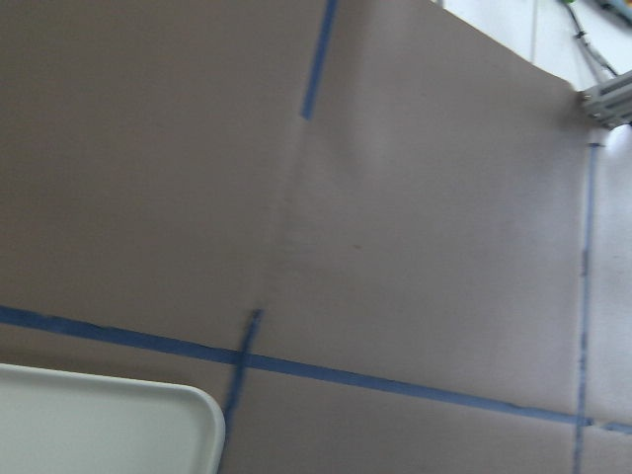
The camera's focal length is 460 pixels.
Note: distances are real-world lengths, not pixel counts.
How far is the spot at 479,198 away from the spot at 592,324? 8.5 in
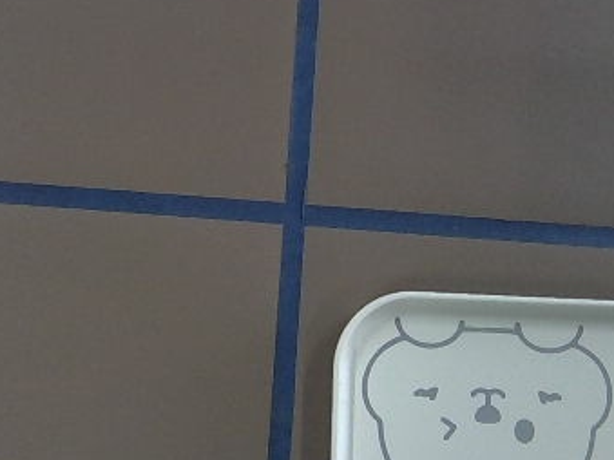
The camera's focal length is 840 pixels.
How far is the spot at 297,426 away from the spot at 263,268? 2.8 in
